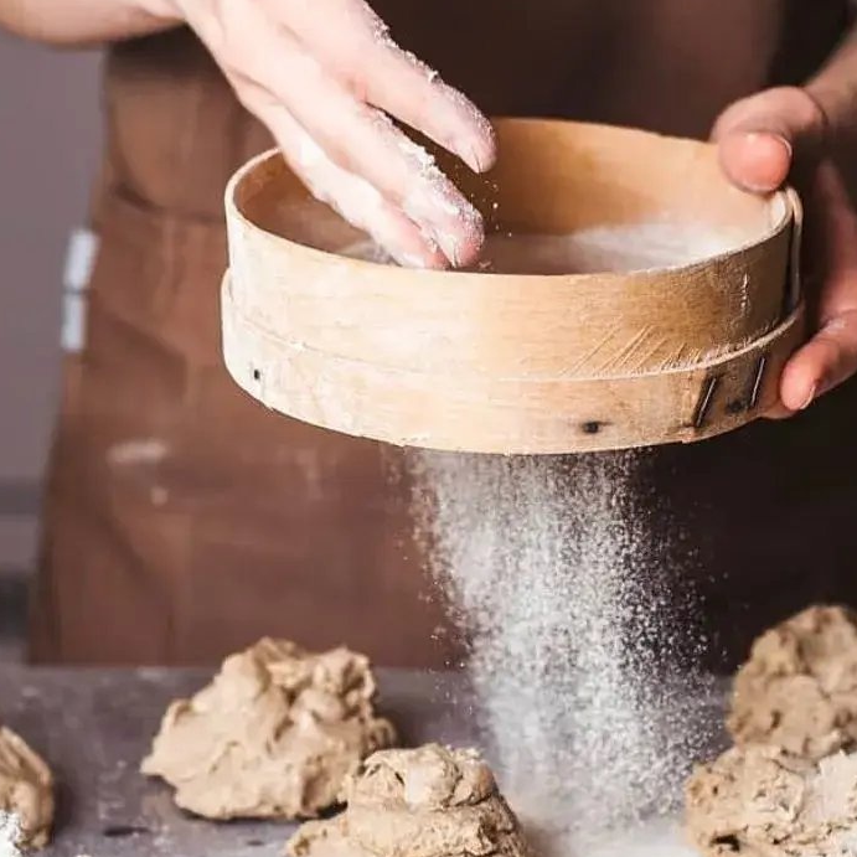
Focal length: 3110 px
object length the wooden flour sieve ... 19.7 cm
